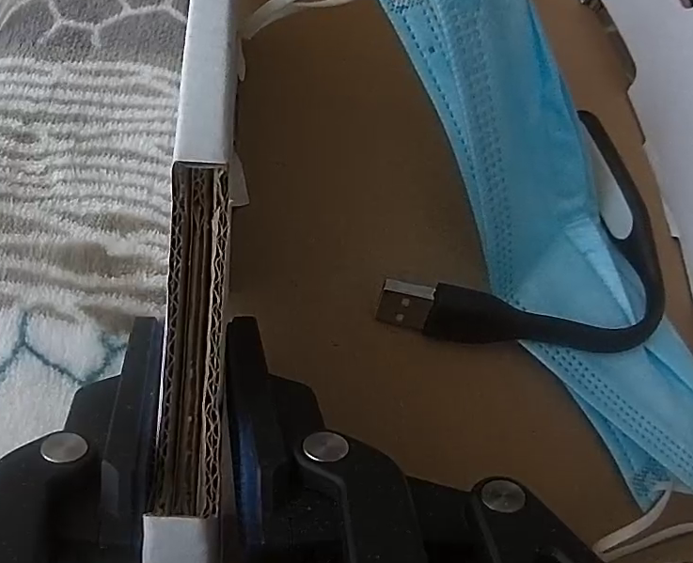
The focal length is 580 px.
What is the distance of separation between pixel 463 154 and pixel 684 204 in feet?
0.37

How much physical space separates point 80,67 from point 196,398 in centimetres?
13.1

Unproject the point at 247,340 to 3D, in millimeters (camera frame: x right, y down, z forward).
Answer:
(-18, 11, 105)

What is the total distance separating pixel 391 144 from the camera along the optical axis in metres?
0.18

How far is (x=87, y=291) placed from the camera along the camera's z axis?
5.40 inches

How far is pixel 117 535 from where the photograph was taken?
6.7cm

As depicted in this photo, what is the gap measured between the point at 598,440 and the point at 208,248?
127mm

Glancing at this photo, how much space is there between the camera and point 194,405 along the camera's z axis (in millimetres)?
85

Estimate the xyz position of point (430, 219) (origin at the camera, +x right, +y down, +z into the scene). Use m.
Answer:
(0.025, -0.017, 0.169)

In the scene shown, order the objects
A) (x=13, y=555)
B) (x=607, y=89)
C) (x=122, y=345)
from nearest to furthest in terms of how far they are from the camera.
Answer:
(x=13, y=555) < (x=122, y=345) < (x=607, y=89)

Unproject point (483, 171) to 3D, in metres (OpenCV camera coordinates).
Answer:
(0.036, -0.026, 0.144)

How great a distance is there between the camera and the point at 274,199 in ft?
0.53

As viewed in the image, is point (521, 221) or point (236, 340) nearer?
point (236, 340)

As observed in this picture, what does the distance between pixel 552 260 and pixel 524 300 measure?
0.02 meters

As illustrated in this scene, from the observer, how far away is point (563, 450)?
15.3 cm

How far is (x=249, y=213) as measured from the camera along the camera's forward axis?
15.7cm

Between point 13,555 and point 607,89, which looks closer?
point 13,555

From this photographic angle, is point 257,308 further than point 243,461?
Yes

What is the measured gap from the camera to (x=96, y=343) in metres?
0.13

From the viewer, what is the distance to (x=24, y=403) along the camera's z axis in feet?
0.40

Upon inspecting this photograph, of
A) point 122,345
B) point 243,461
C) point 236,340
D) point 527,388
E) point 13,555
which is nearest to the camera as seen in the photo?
point 13,555

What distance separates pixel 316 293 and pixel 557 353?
0.07 m

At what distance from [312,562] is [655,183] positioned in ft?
0.65
